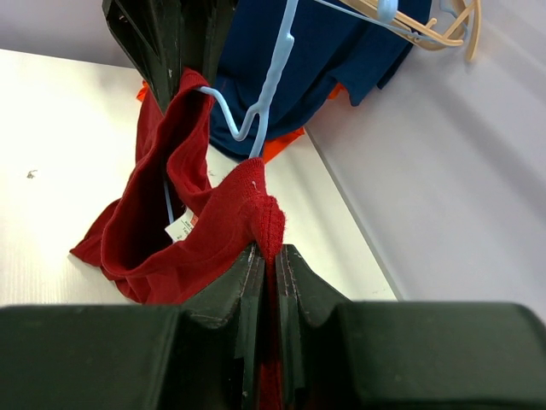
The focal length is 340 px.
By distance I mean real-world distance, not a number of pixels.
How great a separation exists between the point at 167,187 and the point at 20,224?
307 millimetres

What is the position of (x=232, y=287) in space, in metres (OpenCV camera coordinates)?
(-0.010, 0.023, 0.091)

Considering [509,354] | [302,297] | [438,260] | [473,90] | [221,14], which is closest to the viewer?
[509,354]

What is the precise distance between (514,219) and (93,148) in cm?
66.4

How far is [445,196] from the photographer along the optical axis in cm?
58.1

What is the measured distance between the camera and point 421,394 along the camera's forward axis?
27 millimetres

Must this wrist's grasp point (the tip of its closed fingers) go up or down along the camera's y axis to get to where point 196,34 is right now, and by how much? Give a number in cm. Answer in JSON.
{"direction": "up", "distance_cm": 13.2}

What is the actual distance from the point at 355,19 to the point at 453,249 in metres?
0.424

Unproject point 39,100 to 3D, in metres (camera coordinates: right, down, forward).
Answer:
(-0.383, -0.172, 0.552)

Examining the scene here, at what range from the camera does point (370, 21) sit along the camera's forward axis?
52.2cm

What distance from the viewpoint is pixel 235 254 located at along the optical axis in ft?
0.513

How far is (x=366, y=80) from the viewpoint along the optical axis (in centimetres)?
65.0

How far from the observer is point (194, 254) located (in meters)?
0.181

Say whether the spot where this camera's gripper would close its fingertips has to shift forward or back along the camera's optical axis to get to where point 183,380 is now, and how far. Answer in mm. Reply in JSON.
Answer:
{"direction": "back", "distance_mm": 105}

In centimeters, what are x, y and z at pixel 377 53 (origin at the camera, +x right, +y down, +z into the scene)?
(19.7, -27.5, 61.0)

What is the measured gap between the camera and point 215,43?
8.79 inches

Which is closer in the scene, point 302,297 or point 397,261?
point 302,297

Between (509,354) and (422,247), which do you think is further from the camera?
(422,247)

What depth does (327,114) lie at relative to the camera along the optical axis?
816 millimetres

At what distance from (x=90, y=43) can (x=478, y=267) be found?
817 millimetres

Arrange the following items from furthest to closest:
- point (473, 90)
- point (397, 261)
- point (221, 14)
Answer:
point (397, 261)
point (473, 90)
point (221, 14)

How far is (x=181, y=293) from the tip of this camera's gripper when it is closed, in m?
0.082

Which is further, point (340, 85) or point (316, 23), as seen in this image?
point (340, 85)

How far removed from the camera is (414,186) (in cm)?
63.0

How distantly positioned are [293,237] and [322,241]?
0.062m

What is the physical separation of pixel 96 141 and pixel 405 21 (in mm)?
522

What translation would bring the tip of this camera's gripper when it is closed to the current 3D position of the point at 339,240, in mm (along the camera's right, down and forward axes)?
(137, 51, 512)
